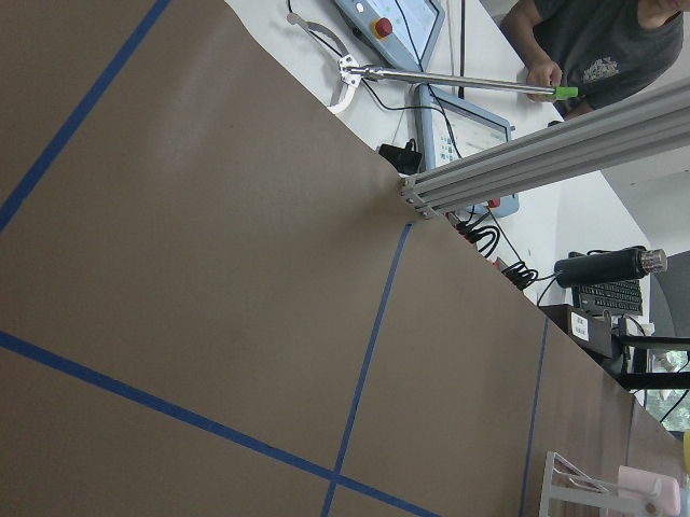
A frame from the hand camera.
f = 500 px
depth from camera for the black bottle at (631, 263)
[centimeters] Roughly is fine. 109 centimeters.
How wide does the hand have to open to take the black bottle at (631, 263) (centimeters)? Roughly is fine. 7 centimeters.
